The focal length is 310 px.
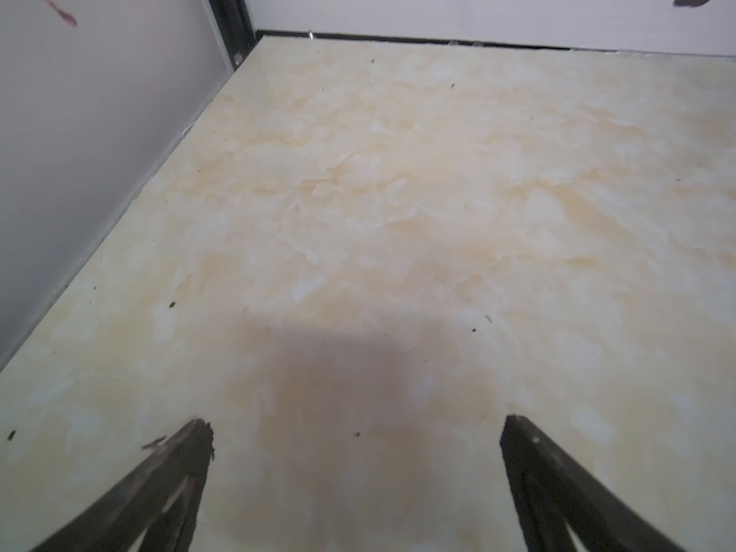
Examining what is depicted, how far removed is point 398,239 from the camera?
7.98 inches

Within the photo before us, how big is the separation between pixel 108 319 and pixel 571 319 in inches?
10.54

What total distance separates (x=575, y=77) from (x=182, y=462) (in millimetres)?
381

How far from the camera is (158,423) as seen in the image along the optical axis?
152 millimetres

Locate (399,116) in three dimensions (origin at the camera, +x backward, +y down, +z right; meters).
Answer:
(-0.266, -0.131, 0.027)

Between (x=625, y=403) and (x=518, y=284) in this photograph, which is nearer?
(x=625, y=403)

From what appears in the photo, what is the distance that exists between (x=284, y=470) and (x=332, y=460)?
0.074ft

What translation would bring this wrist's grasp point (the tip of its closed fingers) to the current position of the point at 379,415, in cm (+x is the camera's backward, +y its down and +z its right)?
(-5.7, 1.6, 1.1)

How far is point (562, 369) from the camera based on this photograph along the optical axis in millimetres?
162

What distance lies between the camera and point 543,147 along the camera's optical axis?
240mm

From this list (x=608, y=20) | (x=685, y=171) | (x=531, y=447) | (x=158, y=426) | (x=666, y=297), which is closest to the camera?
(x=531, y=447)

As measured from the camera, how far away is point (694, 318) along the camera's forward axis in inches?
6.83

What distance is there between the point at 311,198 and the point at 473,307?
13.0 cm

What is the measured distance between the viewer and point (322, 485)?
0.140 meters

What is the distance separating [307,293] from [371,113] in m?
0.171

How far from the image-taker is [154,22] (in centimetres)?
27.5

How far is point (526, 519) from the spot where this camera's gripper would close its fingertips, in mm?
50

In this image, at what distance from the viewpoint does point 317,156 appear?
0.244m

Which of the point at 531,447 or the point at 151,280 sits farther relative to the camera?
the point at 151,280

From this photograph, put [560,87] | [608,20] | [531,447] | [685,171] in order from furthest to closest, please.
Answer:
[608,20] → [560,87] → [685,171] → [531,447]

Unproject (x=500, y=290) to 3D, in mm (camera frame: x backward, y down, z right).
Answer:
(-183, 8, 76)

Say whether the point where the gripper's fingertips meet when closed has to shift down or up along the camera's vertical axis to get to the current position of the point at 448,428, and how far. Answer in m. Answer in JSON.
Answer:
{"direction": "down", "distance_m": 0.020}

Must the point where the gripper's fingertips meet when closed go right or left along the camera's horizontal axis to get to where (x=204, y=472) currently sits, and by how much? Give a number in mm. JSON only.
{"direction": "left", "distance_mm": 45}

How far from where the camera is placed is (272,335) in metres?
0.173

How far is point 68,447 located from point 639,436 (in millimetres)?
270

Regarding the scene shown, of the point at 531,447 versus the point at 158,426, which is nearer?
the point at 531,447

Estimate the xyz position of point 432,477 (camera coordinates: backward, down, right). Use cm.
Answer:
(-14.1, 8.3, 2.8)
